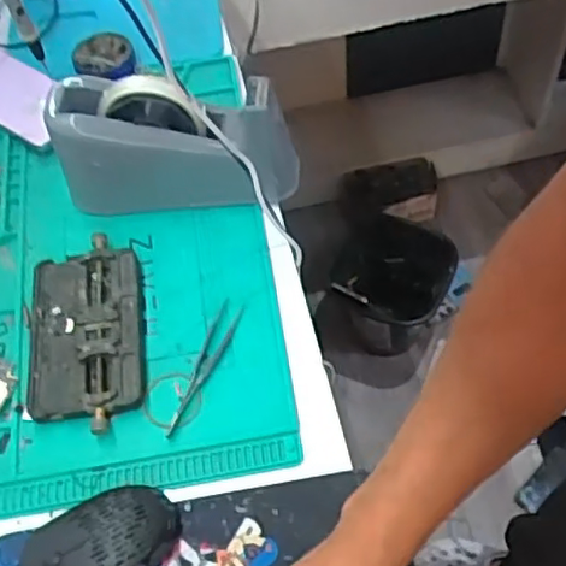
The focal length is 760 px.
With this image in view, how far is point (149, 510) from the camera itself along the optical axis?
51.9 centimetres

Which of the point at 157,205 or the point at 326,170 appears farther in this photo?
the point at 326,170

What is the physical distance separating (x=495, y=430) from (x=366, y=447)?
96.8 cm

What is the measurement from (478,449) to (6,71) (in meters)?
0.645

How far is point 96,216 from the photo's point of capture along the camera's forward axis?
2.320 ft

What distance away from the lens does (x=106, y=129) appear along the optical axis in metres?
0.644

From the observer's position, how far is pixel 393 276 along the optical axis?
1416mm

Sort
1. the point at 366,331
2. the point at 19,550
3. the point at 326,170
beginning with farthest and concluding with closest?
the point at 326,170, the point at 366,331, the point at 19,550

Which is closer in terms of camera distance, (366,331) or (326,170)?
(366,331)

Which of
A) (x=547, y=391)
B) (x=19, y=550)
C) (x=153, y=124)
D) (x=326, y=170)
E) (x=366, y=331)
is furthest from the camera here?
(x=326, y=170)

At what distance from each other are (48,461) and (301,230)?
1.041 metres

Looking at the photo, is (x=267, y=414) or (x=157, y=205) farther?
(x=157, y=205)

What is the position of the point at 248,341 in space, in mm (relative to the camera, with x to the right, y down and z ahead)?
(-28, 48, 622)

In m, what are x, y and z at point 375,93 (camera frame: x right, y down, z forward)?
(0.204, -0.416, 1.680)

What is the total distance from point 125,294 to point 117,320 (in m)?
0.026

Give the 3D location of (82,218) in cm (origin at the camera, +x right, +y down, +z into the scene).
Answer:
(-18.5, -5.9, 71.2)

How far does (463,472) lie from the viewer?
1.367ft

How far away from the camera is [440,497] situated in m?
0.422

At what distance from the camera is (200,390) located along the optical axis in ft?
1.946

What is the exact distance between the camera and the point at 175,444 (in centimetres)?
57.0

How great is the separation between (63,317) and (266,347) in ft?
0.557

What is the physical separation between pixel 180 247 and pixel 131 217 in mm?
57

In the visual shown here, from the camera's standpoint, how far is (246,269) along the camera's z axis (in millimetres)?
661
